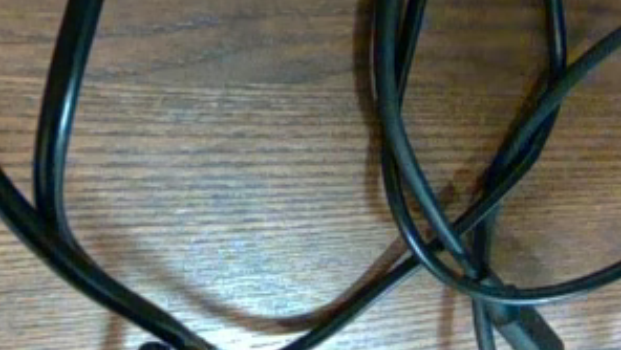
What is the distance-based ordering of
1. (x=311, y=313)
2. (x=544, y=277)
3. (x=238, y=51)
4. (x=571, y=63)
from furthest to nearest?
(x=544, y=277) > (x=571, y=63) > (x=311, y=313) > (x=238, y=51)

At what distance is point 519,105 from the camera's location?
0.561ft

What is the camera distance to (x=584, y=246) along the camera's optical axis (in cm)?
20.0

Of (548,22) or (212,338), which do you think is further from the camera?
(548,22)

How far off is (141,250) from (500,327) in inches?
4.05

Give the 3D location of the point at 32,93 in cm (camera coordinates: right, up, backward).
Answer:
(-4.6, 1.4, -10.8)

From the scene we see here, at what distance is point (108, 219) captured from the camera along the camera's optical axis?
122 millimetres

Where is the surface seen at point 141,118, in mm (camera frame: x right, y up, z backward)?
(-31, 10, -120)

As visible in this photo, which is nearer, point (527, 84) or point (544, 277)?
point (527, 84)

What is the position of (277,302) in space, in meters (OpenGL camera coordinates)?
(-0.008, -0.027, -0.149)

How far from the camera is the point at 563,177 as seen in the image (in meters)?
0.187

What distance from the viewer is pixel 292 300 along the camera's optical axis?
0.494 ft

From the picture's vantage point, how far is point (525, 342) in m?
0.190

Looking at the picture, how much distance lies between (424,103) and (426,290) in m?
0.047

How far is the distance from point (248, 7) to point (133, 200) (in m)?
0.042

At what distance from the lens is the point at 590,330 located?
21.3cm

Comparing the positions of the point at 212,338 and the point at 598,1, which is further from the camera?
the point at 598,1

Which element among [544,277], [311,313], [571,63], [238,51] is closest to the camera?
[238,51]

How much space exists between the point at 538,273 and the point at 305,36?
0.325 ft

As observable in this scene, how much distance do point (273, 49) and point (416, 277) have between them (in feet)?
0.227

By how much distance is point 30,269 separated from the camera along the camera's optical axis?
0.381ft

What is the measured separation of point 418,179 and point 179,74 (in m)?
0.059

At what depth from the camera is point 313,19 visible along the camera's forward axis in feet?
0.438
